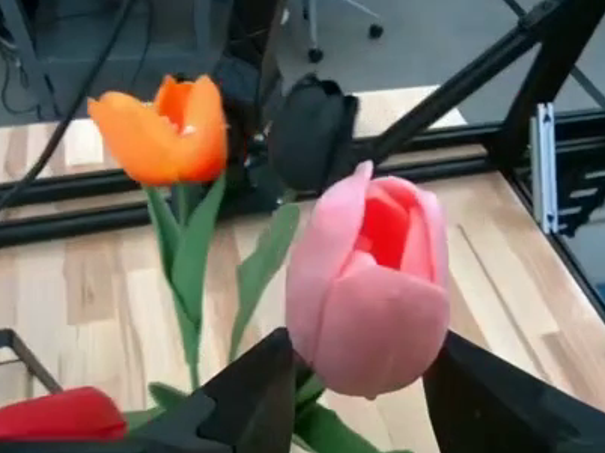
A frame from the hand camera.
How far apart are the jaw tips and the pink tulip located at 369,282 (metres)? About 0.028 metres.
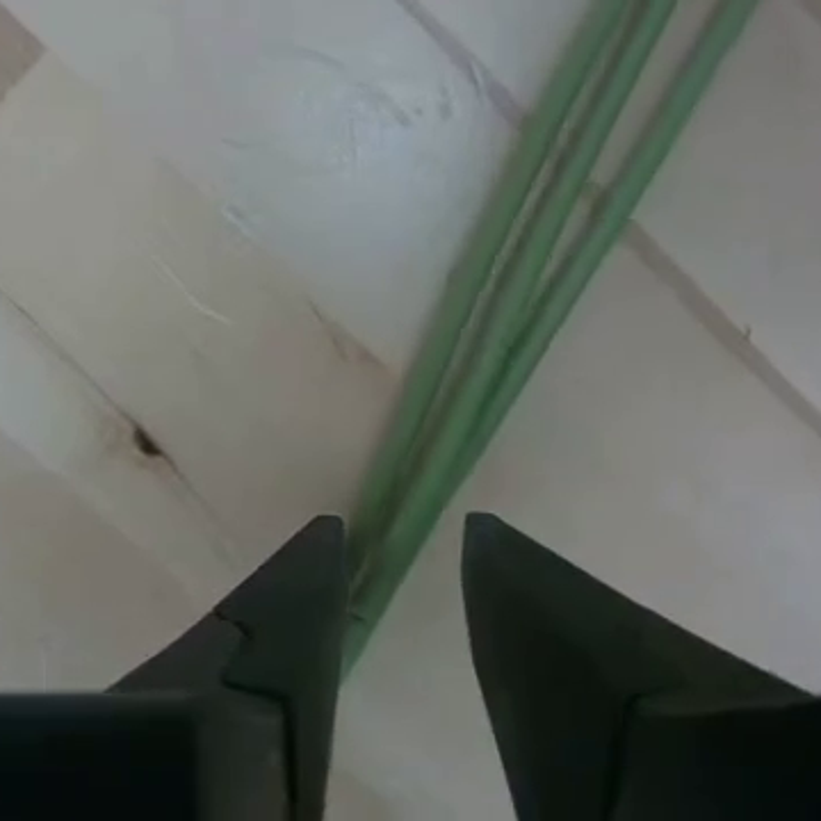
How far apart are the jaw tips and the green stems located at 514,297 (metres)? About 0.041 metres.
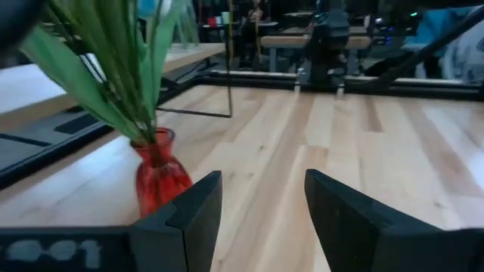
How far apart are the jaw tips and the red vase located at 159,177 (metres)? About 0.127 metres.
